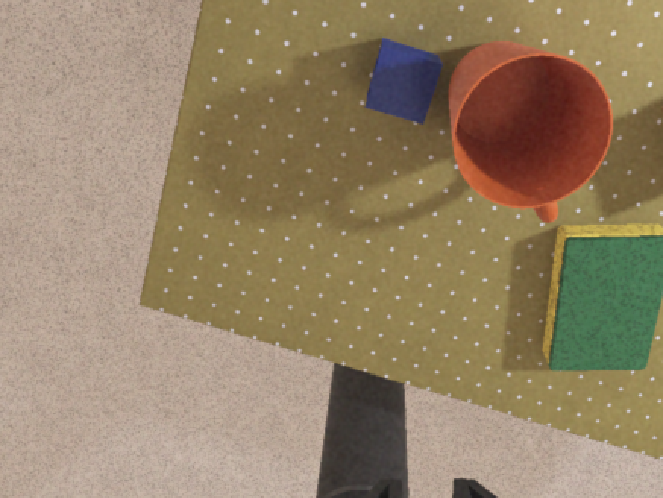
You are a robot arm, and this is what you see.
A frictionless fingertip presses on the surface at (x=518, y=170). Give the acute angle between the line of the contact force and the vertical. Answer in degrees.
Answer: 86
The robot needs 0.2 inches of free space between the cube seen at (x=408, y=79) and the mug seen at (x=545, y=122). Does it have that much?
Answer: yes
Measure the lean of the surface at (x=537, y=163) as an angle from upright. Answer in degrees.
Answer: 4
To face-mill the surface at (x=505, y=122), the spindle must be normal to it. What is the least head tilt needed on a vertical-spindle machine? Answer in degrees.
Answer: 0
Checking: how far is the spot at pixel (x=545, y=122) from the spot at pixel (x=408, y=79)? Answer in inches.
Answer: 3.7
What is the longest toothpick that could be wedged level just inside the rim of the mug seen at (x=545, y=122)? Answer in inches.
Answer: 3.0
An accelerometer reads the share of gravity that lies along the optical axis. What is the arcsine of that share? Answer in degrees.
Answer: 62
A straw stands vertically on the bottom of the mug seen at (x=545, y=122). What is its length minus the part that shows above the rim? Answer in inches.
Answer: 3.6
